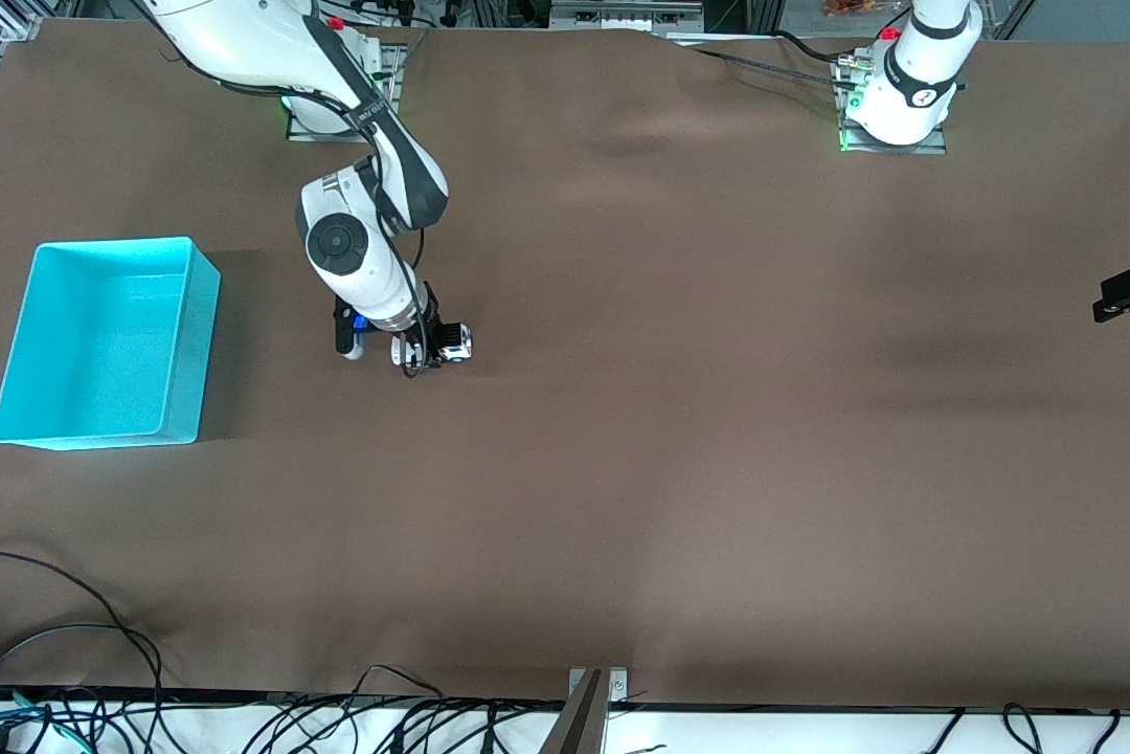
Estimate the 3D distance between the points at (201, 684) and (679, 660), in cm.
67.2
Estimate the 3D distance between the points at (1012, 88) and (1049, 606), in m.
0.936
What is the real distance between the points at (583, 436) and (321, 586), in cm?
44.3
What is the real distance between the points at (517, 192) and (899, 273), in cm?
67.9
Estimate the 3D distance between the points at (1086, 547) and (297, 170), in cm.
144.0
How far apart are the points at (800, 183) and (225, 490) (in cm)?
108.4
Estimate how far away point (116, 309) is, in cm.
114.6
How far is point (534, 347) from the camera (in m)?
1.127
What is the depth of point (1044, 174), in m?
1.227
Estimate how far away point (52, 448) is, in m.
1.052
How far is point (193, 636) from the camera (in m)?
0.978
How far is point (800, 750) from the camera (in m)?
0.941
